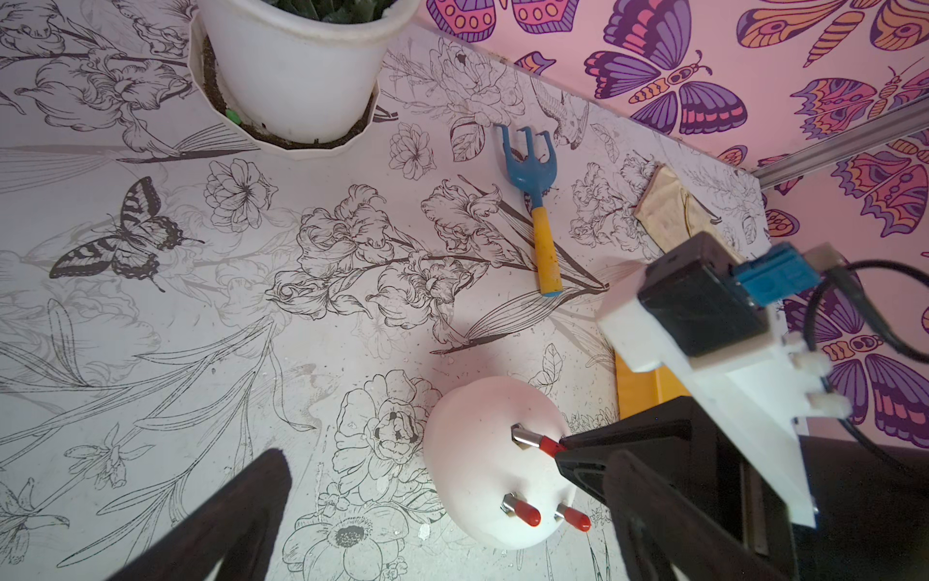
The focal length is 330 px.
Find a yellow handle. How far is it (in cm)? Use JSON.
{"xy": [546, 257], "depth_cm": 38.7}
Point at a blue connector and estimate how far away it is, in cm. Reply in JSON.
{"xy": [779, 275], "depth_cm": 10.2}
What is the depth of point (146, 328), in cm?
24.3
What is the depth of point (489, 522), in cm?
21.9
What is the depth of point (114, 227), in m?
0.248
